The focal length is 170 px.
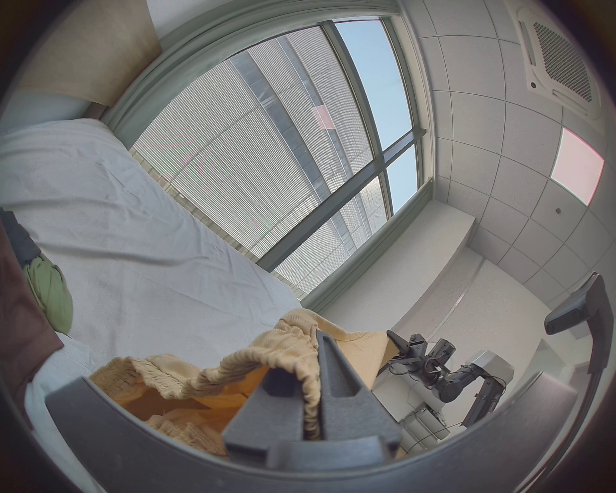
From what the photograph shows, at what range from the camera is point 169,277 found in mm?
401

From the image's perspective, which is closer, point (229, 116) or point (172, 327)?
point (172, 327)

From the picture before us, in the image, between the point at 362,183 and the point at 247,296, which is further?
the point at 362,183

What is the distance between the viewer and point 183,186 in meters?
0.884

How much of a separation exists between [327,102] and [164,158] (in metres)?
1.258

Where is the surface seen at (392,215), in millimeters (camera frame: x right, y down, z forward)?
(1179, -439, 2157)

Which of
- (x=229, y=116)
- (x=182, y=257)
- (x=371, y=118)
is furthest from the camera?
(x=371, y=118)

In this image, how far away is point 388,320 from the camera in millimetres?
1741

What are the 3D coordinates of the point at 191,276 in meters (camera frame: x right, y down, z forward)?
(-0.407, 0.101, 0.502)

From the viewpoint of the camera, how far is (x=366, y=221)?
2.001 meters

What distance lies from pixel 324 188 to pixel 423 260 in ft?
5.255

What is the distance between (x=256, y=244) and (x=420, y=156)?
250.2cm

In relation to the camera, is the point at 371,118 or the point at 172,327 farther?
the point at 371,118

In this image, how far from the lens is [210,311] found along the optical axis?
0.464 m

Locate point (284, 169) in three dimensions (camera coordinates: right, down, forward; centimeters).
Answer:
(-18.5, -60.9, 122.0)

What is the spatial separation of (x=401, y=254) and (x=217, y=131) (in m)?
2.411

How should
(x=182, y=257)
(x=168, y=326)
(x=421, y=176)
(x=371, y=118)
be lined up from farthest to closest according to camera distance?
(x=421, y=176), (x=371, y=118), (x=182, y=257), (x=168, y=326)

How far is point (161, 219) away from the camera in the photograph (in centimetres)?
54.4

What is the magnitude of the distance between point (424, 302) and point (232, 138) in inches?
122.46

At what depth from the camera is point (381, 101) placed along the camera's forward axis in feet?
4.206

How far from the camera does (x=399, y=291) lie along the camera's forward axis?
1.866 m

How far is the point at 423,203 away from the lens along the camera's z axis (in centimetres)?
223.6

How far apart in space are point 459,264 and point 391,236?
149.8 cm
